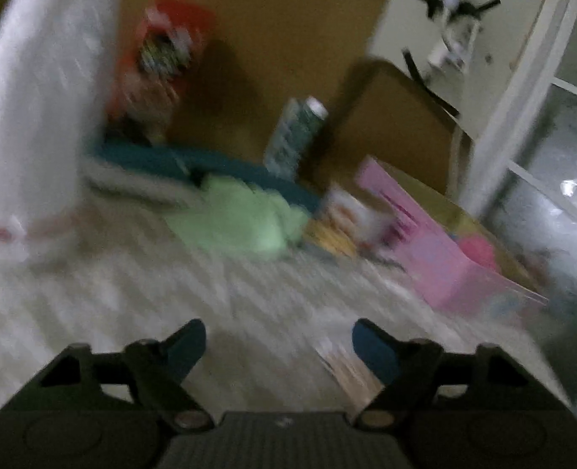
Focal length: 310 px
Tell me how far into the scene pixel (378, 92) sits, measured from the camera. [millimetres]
Looks like 510 mm.

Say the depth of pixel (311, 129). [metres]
Around 0.466 m.

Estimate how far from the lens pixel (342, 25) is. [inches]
Looks like 17.0 in.

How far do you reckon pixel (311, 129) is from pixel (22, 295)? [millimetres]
roughly 435 mm

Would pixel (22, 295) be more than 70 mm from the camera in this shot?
Yep.

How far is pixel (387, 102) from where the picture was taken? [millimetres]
Depth: 522 mm.

